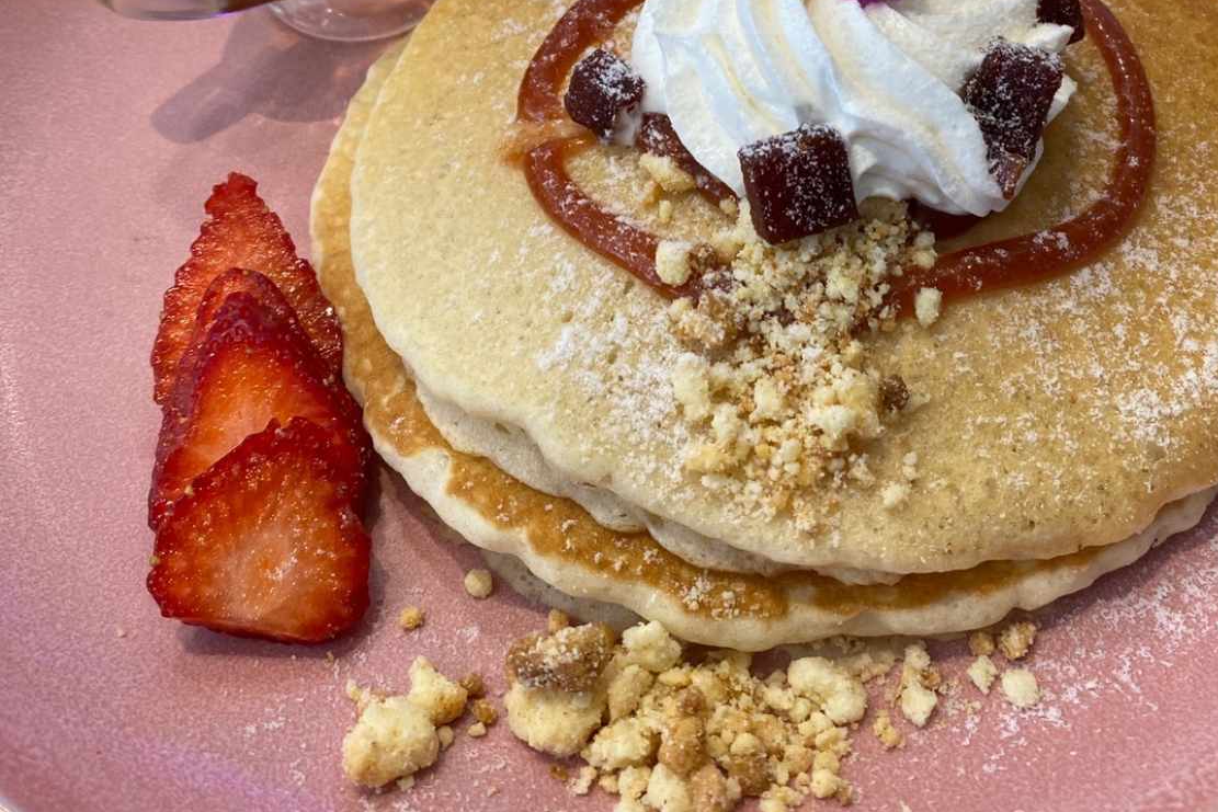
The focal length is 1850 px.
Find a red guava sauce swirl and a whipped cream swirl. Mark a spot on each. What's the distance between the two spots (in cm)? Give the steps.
Red guava sauce swirl: pixel (910, 282), depth ≈ 27.2 cm
Whipped cream swirl: pixel (833, 52), depth ≈ 27.4 cm
Offset across the image ≈ 3.6 cm
Depth offset = 27.4 − 27.2 = 0.2 cm
Straight-line distance = √(offset across the image² + depth offset²) = √(3.6² + 0.2²) = 3.6 cm
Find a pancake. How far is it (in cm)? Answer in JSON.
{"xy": [988, 369], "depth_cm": 26.9}
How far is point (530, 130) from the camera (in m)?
0.296
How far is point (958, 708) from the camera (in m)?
0.257
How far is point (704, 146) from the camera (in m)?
0.278
